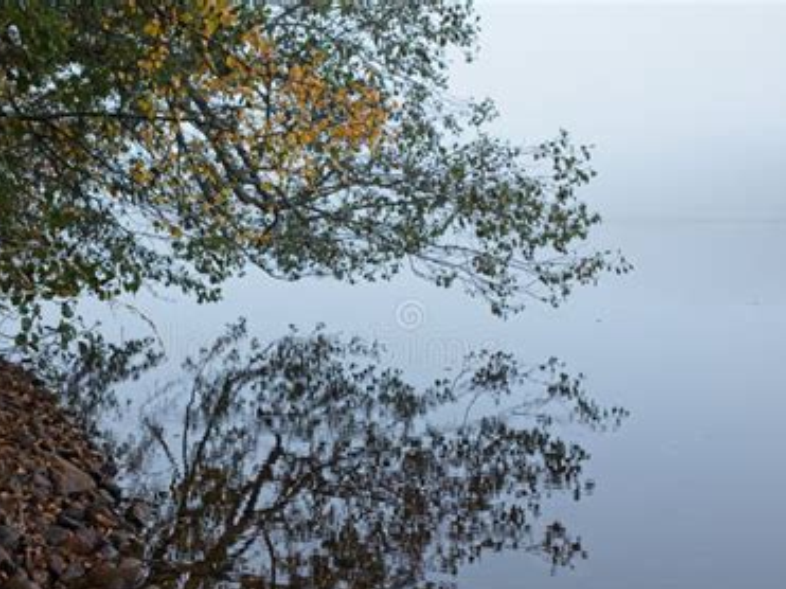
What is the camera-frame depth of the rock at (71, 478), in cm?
743.9
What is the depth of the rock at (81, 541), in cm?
639.6
